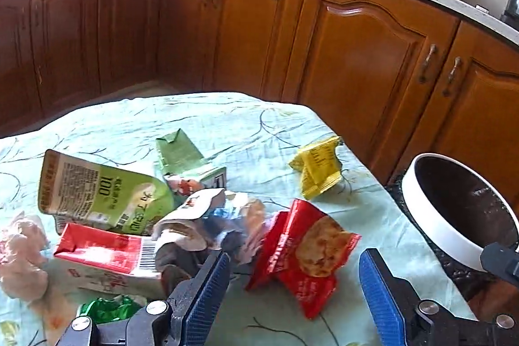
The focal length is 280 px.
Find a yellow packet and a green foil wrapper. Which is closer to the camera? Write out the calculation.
Yellow packet: at (319, 167), depth ≈ 28.7 cm
Green foil wrapper: at (108, 311), depth ≈ 13.1 cm
Depths: 13.1 < 28.7
Closer to the camera: green foil wrapper
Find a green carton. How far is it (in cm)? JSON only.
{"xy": [180, 154], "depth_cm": 25.2}
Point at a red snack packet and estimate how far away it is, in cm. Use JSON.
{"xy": [305, 252], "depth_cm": 19.7}
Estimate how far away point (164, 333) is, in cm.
6.8
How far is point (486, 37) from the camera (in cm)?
47.1
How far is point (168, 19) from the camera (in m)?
1.13
